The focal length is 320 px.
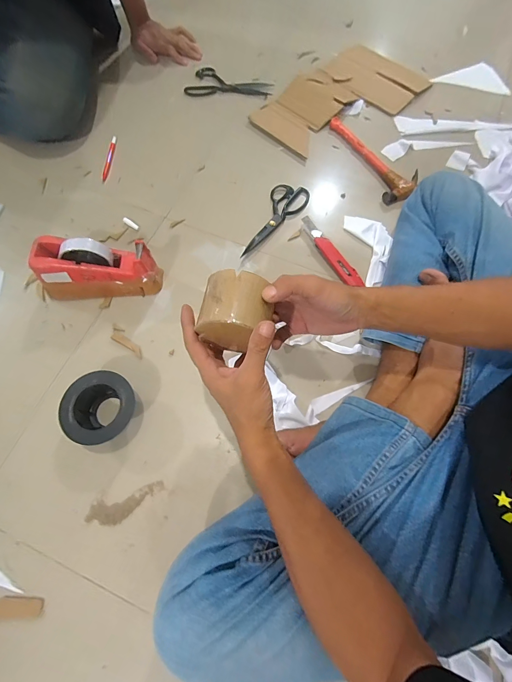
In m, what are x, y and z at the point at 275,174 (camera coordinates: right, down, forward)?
(0.044, -0.388, 0.752)

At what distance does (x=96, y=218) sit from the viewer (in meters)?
0.686

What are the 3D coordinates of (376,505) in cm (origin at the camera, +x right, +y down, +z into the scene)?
(13.7, 18.7, 36.9)

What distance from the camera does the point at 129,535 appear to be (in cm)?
46.8

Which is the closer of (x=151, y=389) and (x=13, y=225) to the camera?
(x=151, y=389)

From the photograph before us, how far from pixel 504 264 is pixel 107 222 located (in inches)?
28.54

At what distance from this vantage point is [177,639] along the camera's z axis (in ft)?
0.993

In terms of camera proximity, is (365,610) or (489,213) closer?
(365,610)

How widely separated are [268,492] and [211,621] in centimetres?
12.9

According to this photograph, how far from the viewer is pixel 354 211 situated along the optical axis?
692 millimetres

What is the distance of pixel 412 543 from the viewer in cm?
34.6

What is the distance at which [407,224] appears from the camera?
0.572 meters

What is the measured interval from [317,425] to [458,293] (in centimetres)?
25.4

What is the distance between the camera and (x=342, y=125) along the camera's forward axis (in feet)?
2.550

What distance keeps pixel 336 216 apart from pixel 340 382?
1.198 ft

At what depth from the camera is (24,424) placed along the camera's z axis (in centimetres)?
53.7

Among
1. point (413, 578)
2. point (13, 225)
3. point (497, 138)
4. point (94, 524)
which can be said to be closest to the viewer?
point (413, 578)

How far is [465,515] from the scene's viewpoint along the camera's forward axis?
1.159ft

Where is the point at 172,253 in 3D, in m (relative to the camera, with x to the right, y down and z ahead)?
(-0.167, -0.175, 0.650)

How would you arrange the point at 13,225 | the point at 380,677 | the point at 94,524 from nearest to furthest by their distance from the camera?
1. the point at 380,677
2. the point at 94,524
3. the point at 13,225

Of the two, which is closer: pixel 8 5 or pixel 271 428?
pixel 271 428

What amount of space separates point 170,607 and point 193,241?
0.571 m

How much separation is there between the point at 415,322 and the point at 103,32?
118.3 centimetres
